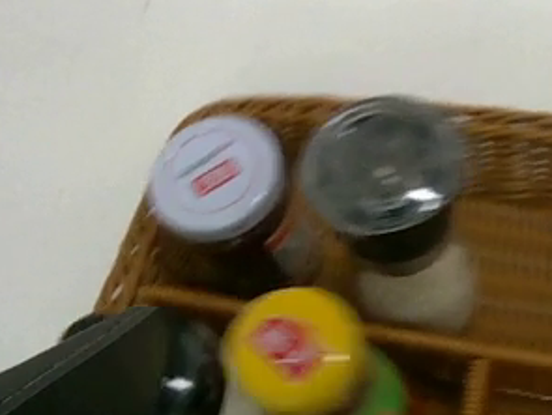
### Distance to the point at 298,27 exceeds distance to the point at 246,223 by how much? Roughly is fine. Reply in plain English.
Close to 20 cm.

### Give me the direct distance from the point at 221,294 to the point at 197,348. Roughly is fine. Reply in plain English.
Approximately 11 cm.

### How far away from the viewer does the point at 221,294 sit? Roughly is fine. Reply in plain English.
40 cm or so.

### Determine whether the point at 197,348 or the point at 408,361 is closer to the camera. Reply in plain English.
The point at 197,348 sits closer.

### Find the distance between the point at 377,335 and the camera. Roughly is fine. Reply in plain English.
33 cm, roughly.

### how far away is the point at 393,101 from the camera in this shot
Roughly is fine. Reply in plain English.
The depth is 29 cm.

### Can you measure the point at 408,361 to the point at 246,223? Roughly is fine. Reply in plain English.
Close to 10 cm.

